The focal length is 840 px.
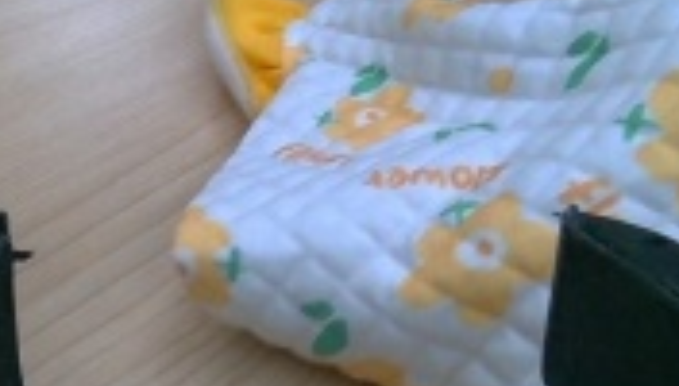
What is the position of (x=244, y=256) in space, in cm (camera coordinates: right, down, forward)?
(-2.2, 1.4, 18.9)

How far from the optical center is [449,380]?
0.185 meters

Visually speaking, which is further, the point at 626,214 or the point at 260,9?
the point at 260,9

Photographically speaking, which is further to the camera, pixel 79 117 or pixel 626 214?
pixel 79 117

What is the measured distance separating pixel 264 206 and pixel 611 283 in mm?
113

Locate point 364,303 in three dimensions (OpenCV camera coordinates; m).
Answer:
(0.005, 0.024, 0.181)

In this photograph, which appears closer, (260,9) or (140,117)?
(140,117)

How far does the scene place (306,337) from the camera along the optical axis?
19.0 cm

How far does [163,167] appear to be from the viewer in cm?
25.6

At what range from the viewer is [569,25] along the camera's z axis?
0.210m

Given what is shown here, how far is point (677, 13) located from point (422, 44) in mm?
69

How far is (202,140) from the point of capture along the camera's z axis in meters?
0.267

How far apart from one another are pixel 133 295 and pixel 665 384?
16.2cm

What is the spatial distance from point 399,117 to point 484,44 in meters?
0.029

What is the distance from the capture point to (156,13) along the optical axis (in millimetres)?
308

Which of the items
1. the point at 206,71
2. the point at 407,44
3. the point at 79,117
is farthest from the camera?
the point at 206,71

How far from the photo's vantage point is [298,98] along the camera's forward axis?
0.820 feet

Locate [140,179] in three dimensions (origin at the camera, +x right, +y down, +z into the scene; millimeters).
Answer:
(-61, -4, 251)

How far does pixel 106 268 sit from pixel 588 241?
15.9 centimetres

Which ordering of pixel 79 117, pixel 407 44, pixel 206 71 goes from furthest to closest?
pixel 206 71, pixel 79 117, pixel 407 44

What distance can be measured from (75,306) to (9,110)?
8.3 cm

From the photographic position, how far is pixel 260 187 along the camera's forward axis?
0.207 m

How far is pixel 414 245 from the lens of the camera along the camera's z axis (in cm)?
18.3
